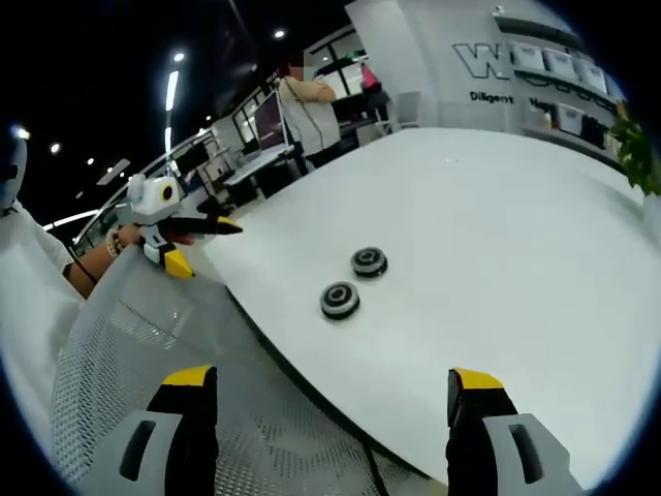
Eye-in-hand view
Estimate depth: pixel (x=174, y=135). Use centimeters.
346.3 cm, roughly.
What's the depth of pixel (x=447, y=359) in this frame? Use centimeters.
Approximately 15.6 cm.
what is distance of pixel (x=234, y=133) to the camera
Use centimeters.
It's about 447.7 cm away.
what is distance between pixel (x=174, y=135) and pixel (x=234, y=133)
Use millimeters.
Around 1629 mm, point to point.
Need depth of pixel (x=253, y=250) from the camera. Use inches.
Approximately 16.4 in.
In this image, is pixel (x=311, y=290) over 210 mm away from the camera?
yes
